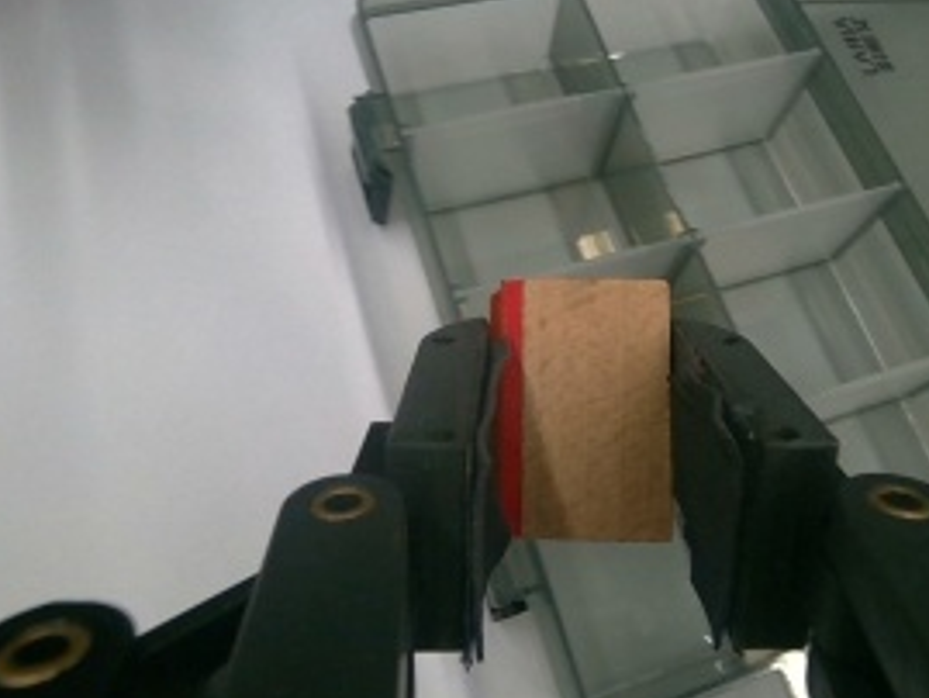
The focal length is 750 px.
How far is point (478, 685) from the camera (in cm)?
18.3
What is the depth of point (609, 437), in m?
0.09
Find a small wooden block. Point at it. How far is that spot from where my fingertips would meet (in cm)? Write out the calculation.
Where the fingertips would meet: at (576, 375), depth ~ 11.2 cm
Small wooden block: at (581, 326), depth ~ 8.6 cm
Ahead = object depth - fingertip depth = 8.6 - 11.2 = -2.6 cm
Right of the fingertips ~ -0.1 cm
Down from the fingertips ~ -0.7 cm
Total distance = sqrt(ahead**2 + right**2 + down**2) = sqrt((-2.6)**2 + (-0.1)**2 + (-0.7)**2) = 2.7 cm
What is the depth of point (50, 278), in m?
0.21
